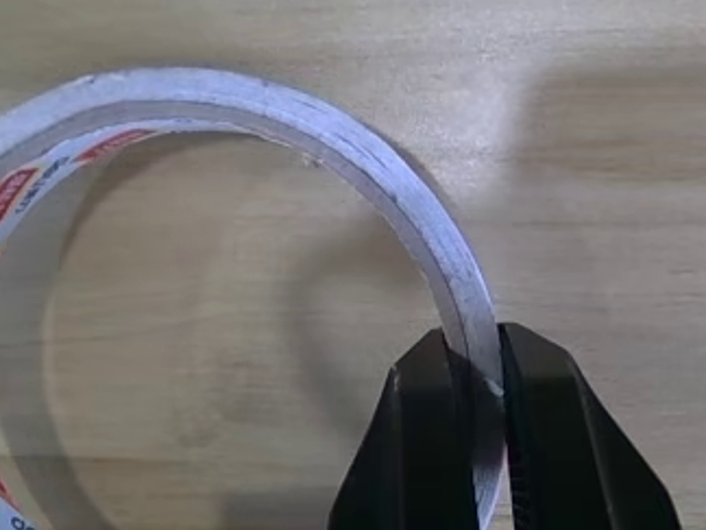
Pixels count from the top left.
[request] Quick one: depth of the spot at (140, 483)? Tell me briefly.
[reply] Measured from the camera, the spot at (140, 483) is 6.6 inches away.
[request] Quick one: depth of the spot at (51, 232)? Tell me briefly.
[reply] Measured from the camera, the spot at (51, 232) is 6.5 inches away.
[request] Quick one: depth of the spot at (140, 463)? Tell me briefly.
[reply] Measured from the camera, the spot at (140, 463) is 6.6 inches away.
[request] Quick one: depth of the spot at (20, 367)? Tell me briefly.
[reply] Measured from the camera, the spot at (20, 367) is 6.7 inches away.
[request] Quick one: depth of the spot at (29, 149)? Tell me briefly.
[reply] Measured from the camera, the spot at (29, 149) is 5.5 inches away.
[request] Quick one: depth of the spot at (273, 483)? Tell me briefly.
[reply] Measured from the camera, the spot at (273, 483) is 6.4 inches away.
